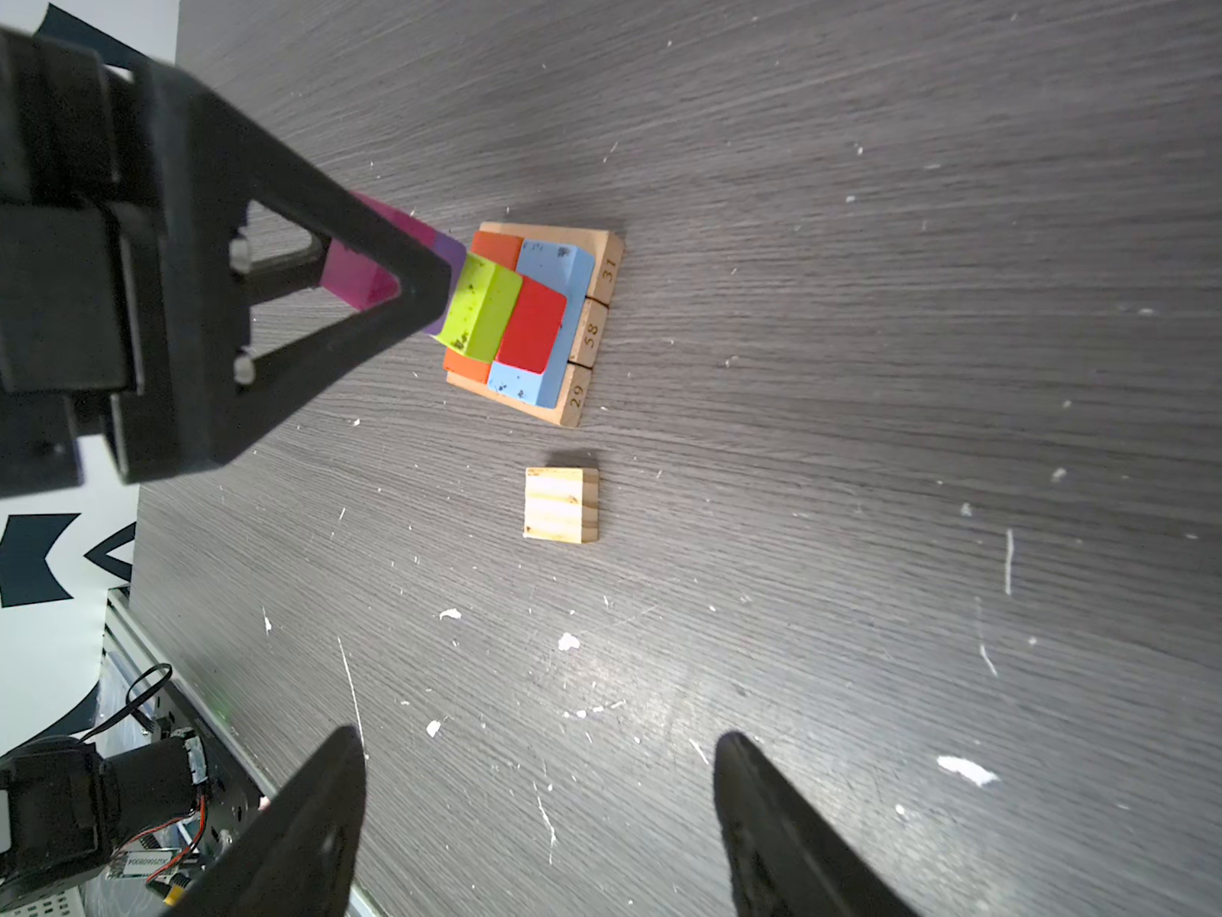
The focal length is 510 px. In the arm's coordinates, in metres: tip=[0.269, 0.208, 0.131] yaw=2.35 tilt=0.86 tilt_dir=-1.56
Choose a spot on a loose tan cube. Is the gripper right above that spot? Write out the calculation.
Loose tan cube: pixel (560, 505)
Spot straight below the gripper: (742, 633)
Offset right in the image ≈ -0.067 m
Offset up in the image ≈ 0.043 m
Image right, in the arm's axes = (cos(yaw), sin(yaw)) = (cos(2.35), sin(2.35)) = (-0.703, 0.711)
Image up, in the arm's axes = (-sin(yaw), cos(yaw)) = (-0.711, -0.703)
Move = offset right * image right + offset up * image up = -0.067 * (-0.703, 0.711) + 0.043 * (-0.711, -0.703) = (0.017, -0.078) m
New position = tip + move = (0.269, 0.208) + (0.017, -0.078) = (0.286, 0.130) m
Length of the move = sqrt(0.017^2 + (-0.078)^2) = 0.080 m
Lined up (within 0.02 m)? 0.080 >= 0.02, so no
